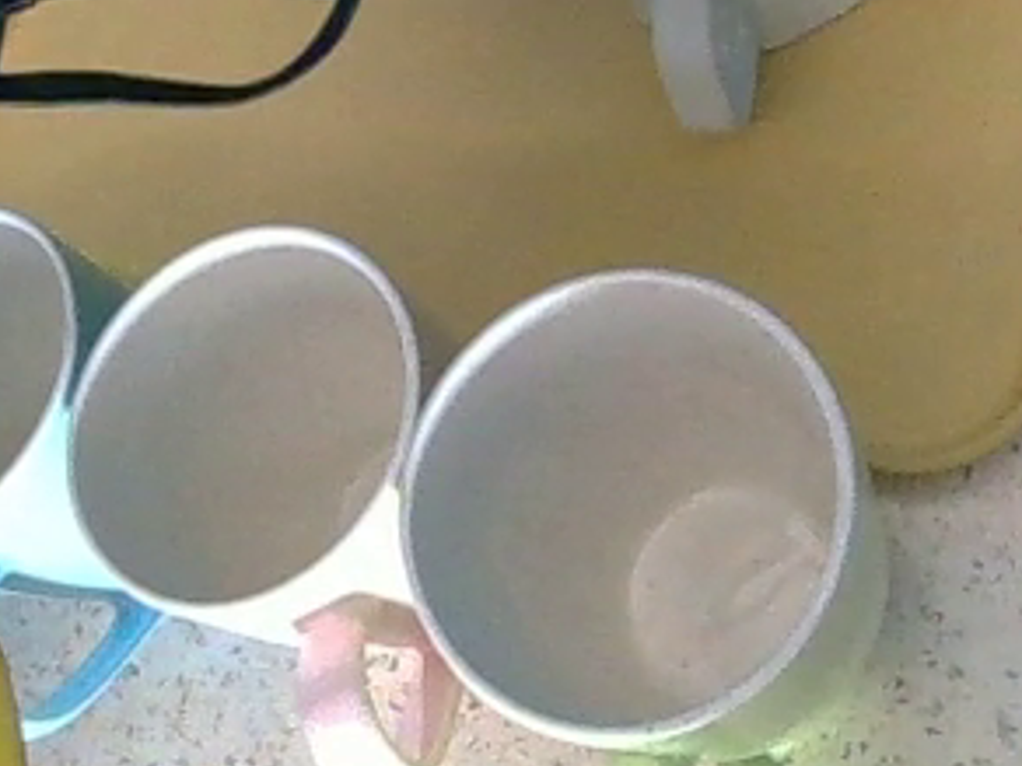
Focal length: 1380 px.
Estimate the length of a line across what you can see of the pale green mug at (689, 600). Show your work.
True span ≈ 7.0 cm
Opposite edges: (503, 716), (866, 491)
Span in pixels = sqrt((866 - 503)^2 + (716 - 491)^2) = 427 px
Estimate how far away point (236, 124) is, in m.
0.444
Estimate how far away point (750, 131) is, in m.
0.373
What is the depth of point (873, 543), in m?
0.240
